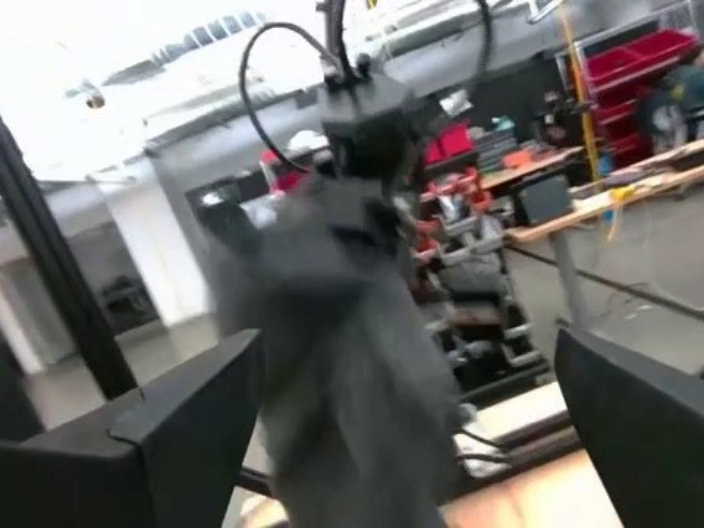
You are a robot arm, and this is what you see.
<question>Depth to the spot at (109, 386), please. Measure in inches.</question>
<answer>roughly 24.6 inches</answer>
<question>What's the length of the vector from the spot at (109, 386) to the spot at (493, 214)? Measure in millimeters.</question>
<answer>roughly 2289 millimeters</answer>
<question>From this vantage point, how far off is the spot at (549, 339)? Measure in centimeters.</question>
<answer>roughly 290.9 centimeters</answer>
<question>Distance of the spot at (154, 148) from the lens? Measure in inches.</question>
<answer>roughly 208.6 inches</answer>
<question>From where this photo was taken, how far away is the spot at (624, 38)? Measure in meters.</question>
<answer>roughly 5.408 meters</answer>
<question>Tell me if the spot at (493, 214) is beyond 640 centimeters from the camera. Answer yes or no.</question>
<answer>no</answer>
